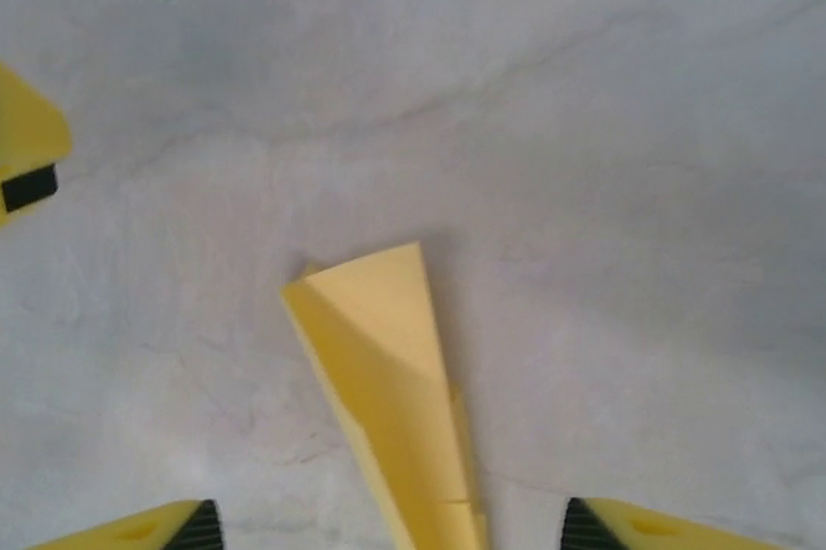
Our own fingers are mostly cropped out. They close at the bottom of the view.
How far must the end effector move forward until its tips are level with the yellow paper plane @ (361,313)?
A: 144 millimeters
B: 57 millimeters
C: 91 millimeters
A
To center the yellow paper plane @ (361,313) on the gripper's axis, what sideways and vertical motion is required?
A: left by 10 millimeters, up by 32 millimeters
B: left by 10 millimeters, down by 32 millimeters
B
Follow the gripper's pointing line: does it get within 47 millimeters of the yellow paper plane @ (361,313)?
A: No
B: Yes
B
